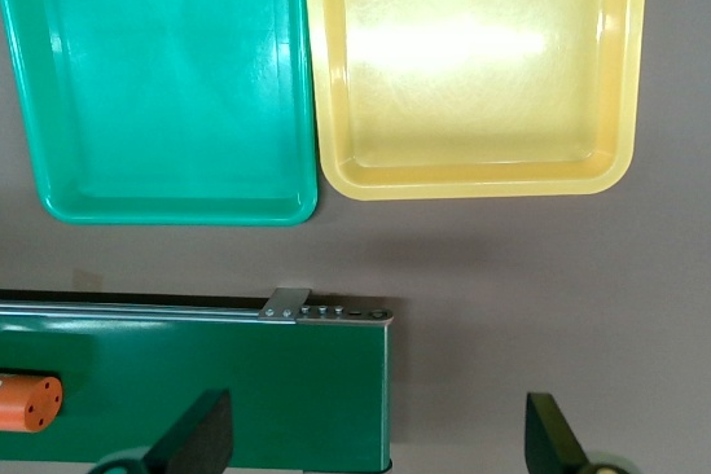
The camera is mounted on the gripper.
**image from the wrist: is it up or down to get on the yellow tray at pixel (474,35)**
up

**Determine the axial distance between the fingertips and the yellow tray. Use metres. No need to be exact.**
0.28 metres

**you're the gripper. is the orange printed cylinder less than 0.9 metres from your fingertips? (Y/N)**
Y

**Looking at the image, how far left or right of the fingertips is the yellow tray (metres)? No need to be exact.**
0.06 metres to the right

